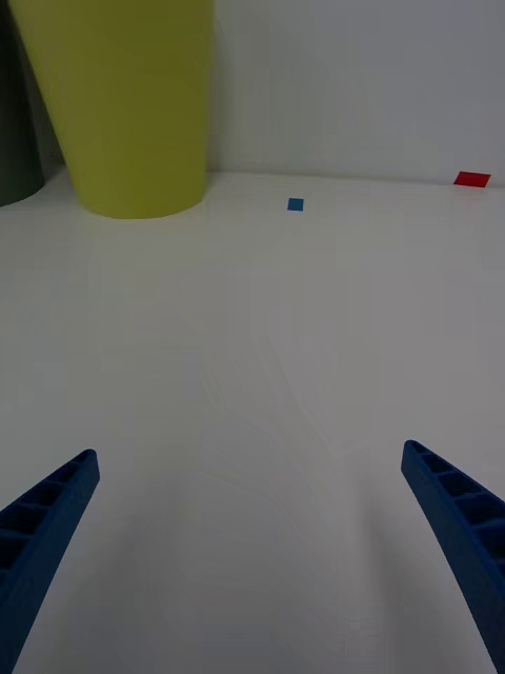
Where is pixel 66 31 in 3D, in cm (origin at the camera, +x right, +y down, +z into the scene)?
(-15.1, -25.8, 34.1)

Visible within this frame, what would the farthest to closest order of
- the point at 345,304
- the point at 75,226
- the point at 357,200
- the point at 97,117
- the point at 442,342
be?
the point at 357,200
the point at 75,226
the point at 97,117
the point at 345,304
the point at 442,342

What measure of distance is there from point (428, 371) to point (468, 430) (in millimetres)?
52

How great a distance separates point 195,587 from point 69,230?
1.261ft

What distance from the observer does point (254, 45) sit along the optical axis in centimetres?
49.2

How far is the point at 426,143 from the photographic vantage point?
1.810 ft

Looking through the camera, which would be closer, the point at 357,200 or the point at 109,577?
the point at 109,577

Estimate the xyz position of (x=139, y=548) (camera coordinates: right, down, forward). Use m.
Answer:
(-0.051, 0.098, 0.194)

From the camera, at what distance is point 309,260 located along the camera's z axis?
405 mm

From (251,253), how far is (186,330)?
13.4 centimetres

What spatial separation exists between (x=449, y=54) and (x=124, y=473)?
574mm

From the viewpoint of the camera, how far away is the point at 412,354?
30.4 centimetres

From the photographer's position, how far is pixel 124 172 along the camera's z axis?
43.0 centimetres

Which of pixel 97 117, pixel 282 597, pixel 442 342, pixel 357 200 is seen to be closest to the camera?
pixel 282 597

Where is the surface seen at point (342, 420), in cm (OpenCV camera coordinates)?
(5.8, 5.0, 25.5)

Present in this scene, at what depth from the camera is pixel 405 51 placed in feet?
1.592

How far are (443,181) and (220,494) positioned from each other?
56.0 cm

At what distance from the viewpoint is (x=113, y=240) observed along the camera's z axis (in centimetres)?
42.8

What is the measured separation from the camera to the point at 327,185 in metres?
0.562

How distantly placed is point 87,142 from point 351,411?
1.191 ft

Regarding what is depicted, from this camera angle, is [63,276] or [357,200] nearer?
[63,276]

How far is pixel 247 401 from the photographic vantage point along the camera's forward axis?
0.264m

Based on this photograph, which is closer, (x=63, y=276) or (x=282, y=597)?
(x=282, y=597)
